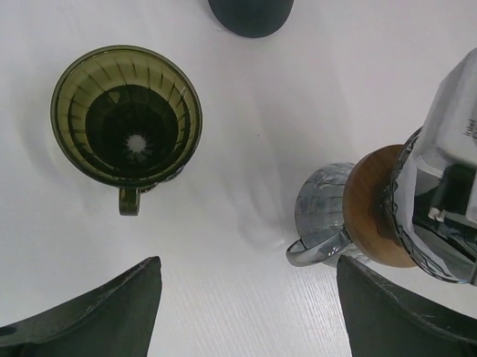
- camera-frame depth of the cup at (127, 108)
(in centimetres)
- approximately 30.7 cm
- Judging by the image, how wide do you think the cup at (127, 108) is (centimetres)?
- approximately 10.6 cm
